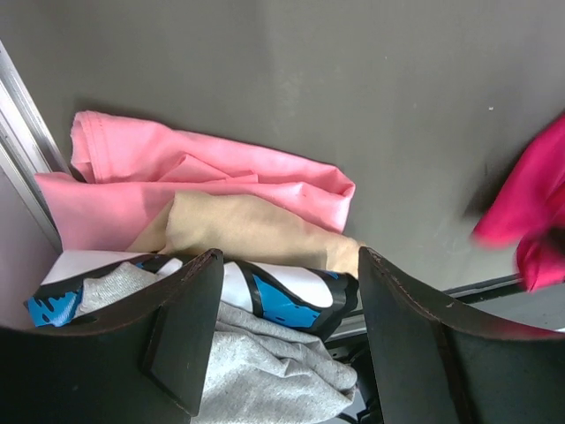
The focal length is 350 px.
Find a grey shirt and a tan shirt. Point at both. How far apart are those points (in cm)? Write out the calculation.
Grey shirt: pixel (256, 371), depth ≈ 24.4 cm
Tan shirt: pixel (238, 228), depth ≈ 22.1 cm
Offset across the image ≈ 10.3 cm
Depth offset = 24.4 − 22.1 = 2.3 cm
Straight-line distance = √(offset across the image² + depth offset²) = √(10.3² + 2.3²) = 10.6 cm
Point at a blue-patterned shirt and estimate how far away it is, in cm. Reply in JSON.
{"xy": [282, 296], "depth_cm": 22.9}
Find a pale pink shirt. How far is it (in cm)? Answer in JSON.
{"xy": [203, 172], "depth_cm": 23.9}
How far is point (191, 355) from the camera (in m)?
0.104
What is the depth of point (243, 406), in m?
0.245
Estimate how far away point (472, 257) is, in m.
0.385
